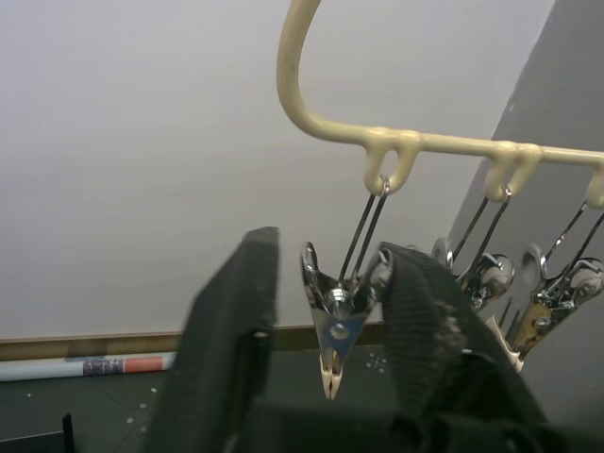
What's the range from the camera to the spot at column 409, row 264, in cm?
8.7 cm
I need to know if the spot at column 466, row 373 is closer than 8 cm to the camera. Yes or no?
yes
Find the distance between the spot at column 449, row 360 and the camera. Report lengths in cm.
6.4 cm
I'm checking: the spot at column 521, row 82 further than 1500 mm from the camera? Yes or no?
no
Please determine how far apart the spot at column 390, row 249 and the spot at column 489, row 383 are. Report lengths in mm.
40 mm
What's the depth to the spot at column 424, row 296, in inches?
3.0 in
